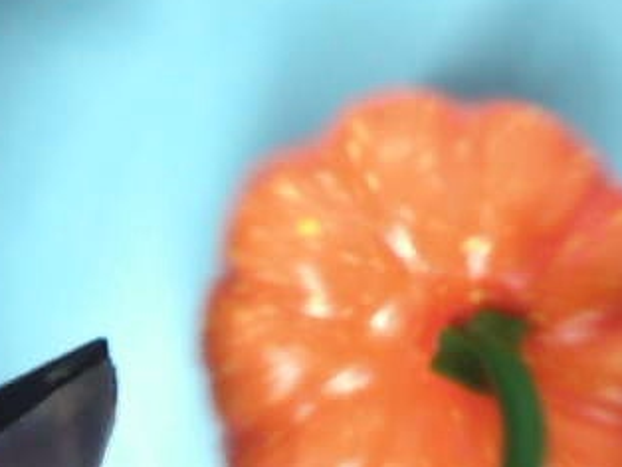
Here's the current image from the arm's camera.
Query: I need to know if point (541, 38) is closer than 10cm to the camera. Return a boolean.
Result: false
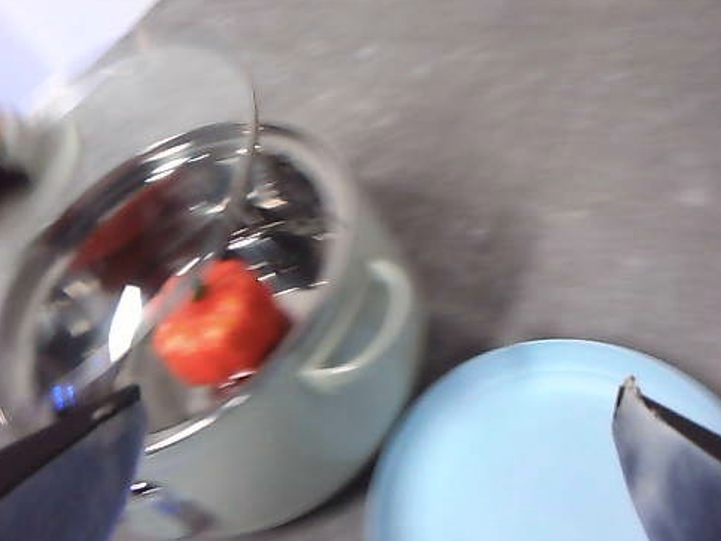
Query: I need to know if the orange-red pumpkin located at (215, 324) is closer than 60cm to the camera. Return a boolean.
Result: true
